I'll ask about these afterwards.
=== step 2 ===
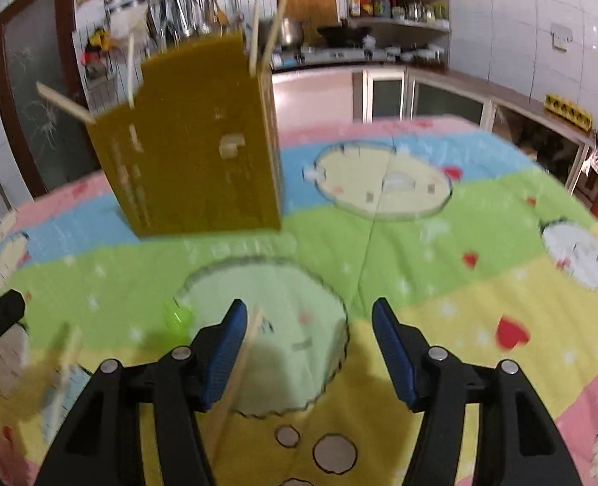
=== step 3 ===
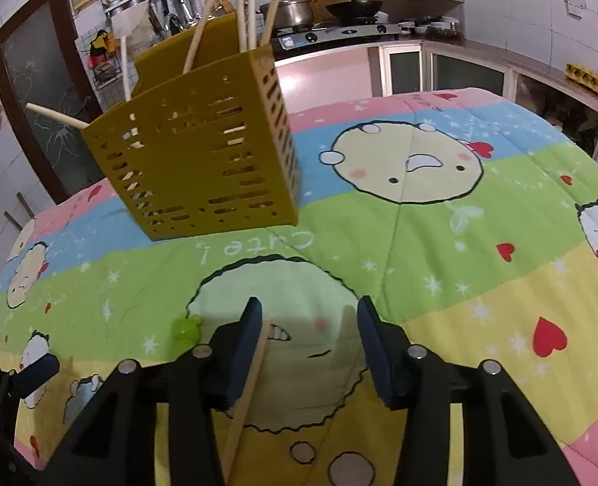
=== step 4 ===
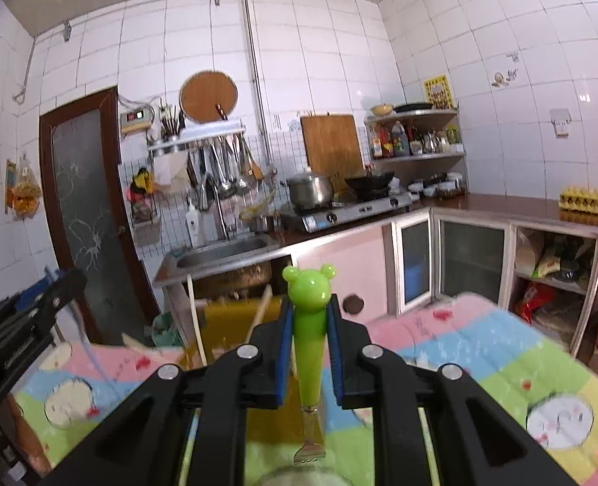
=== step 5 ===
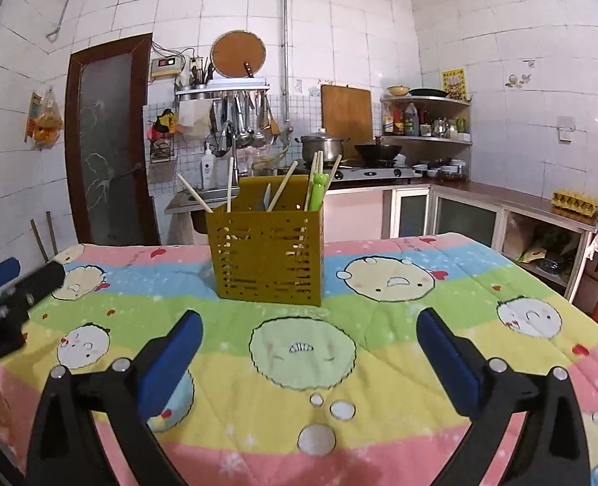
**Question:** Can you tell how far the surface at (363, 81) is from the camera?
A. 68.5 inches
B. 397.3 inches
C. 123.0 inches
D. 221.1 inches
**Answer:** A

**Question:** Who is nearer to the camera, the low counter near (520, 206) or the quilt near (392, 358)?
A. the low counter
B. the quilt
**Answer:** B

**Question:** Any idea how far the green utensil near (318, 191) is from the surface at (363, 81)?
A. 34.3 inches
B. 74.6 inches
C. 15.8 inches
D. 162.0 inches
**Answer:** B

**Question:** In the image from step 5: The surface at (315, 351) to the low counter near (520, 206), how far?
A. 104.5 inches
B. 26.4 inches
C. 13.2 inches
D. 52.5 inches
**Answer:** D

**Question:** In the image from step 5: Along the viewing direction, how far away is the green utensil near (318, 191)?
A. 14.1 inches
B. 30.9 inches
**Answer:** A

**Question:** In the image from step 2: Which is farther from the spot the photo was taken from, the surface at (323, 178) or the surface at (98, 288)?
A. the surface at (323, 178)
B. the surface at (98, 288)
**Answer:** A

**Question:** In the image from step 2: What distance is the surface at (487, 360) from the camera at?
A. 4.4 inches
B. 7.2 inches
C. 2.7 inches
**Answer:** A

